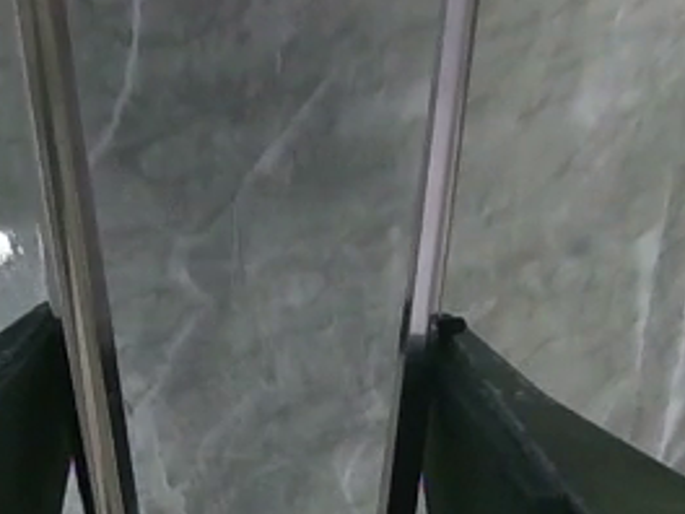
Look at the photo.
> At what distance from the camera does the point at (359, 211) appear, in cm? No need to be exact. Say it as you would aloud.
Twenty centimetres
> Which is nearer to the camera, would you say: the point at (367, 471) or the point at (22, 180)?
The point at (22, 180)
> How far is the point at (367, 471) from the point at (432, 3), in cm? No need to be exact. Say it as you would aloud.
Ten centimetres
